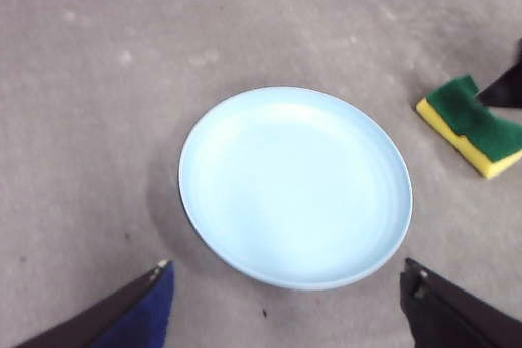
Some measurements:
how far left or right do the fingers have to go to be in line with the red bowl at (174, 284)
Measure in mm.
This photo doesn't show any red bowl.
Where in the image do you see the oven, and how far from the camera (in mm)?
I can't find the oven in this picture.
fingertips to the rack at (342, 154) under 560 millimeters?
This photo doesn't show any rack.
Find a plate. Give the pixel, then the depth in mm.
(295, 186), 408 millimeters
